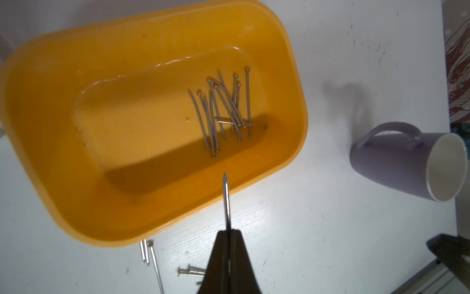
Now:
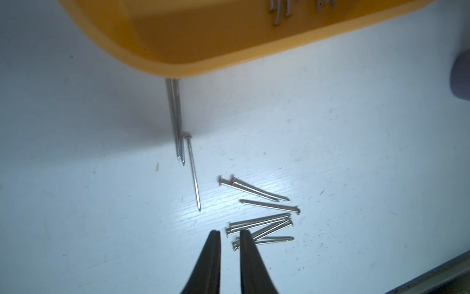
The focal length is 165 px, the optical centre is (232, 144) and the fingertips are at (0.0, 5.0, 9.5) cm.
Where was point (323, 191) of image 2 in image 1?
[265, 262]
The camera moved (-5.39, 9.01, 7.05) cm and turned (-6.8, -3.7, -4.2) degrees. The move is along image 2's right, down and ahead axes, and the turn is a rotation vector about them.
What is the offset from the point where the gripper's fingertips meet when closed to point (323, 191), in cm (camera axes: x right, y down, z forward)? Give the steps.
In image 1: (265, 262)
Lens distortion: small
With the camera's turn undone = (265, 262) rotated by (6.8, 3.7, 4.2) degrees = (266, 238)
Shift in x = 266 - 323 = -57 px
Pixels from centre = 266 - 232 = 34 px
Depth = (focal length · move right - pixels from centre · move ahead) / shift = (165 · (-5.39) - 34 · 7.05) / (-57) = (-889.35 - 239.7) / (-57) = -1129.05 / (-57) = 19.8 cm
Right of the camera ≈ 10.8 cm
Down from the camera ≈ 5.3 cm
Offset = (right, down, depth) - fingertips = (10.8, 5.3, 19.8) - (0.0, 5.0, 9.5) = (10.8, 0.3, 10.3) cm
Is that point where the fingertips would close? no
